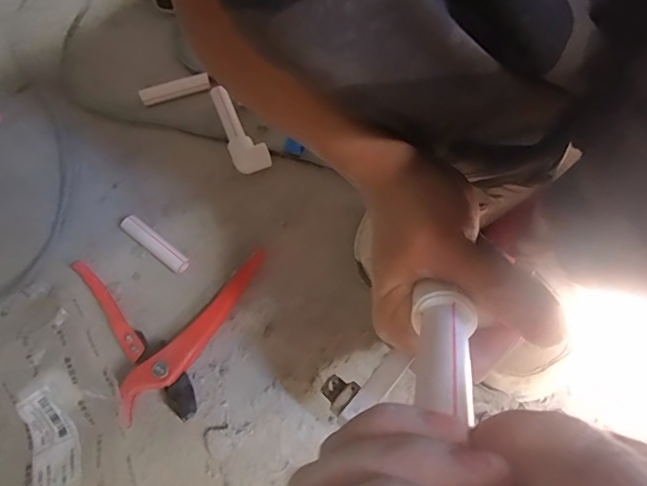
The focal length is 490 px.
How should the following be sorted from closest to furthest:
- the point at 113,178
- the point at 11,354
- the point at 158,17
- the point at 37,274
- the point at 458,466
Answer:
the point at 458,466 < the point at 11,354 < the point at 37,274 < the point at 113,178 < the point at 158,17

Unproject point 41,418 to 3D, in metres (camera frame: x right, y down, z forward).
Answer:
(-0.261, 0.162, 0.450)

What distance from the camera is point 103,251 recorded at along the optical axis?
543mm

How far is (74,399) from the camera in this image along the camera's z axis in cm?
44.7

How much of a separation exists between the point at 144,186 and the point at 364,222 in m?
0.266

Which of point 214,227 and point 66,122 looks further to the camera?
point 66,122

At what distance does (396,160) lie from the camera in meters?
0.261

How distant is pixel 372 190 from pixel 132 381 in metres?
0.336

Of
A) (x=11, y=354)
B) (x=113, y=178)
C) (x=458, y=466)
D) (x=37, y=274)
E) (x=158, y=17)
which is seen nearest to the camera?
(x=458, y=466)

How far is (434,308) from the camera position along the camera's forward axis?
21.5cm

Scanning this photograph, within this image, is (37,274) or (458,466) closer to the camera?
(458,466)

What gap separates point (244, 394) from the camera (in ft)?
1.589

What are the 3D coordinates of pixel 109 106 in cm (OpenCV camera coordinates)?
(-27.6, -17.5, 62.6)

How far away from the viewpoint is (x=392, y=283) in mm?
239

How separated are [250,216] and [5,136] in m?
0.337

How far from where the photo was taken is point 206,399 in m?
0.481

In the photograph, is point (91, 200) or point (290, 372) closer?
point (290, 372)

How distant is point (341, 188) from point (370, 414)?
452mm

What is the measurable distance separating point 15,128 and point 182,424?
43.0 cm

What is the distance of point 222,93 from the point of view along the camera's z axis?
1.934 feet

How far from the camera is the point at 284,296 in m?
0.527

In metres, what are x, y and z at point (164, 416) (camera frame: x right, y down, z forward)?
(-0.156, 0.170, 0.477)

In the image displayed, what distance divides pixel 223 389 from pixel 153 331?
3.86 inches
